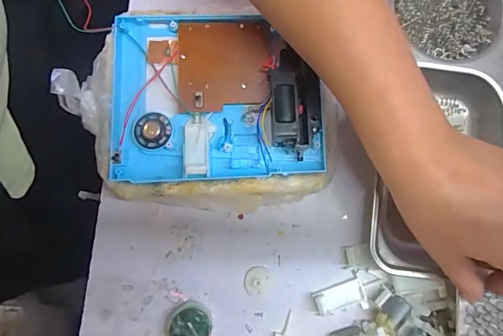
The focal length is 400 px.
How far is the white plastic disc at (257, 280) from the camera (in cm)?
32.2
